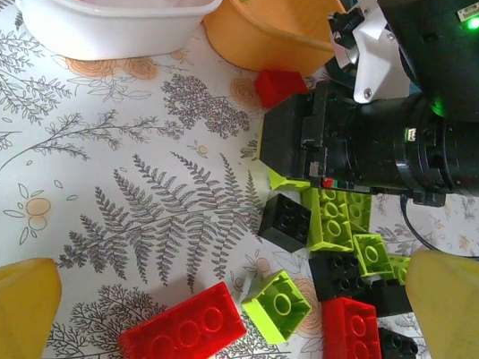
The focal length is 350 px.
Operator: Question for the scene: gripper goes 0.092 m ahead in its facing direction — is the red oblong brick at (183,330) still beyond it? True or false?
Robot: false
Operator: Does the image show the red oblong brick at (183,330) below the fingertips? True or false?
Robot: True.
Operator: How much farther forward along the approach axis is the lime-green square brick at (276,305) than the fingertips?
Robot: Roughly 3.5 in.
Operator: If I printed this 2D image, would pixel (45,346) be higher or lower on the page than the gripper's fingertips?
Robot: Pixel (45,346) is lower in the 2D image.
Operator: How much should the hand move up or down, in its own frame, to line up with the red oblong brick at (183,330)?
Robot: The gripper's vertical error to the red oblong brick at (183,330), expressed in its own frame, is 4.0 in down.
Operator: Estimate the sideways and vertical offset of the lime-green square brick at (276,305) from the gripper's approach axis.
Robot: Move 1.2 in to the right and 4.8 in down.
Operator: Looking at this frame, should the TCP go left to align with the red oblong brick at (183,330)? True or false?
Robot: true
